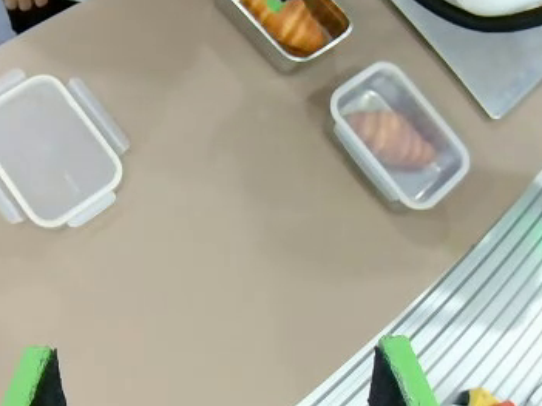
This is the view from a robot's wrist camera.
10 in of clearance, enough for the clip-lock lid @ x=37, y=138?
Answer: Yes.
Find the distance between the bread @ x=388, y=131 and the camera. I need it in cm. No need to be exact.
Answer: Estimated at 74 cm.
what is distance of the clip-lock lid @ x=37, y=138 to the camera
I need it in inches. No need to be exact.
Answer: Somewhere near 26 in.
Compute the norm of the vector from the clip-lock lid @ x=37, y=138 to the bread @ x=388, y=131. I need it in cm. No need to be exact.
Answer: Around 46 cm.
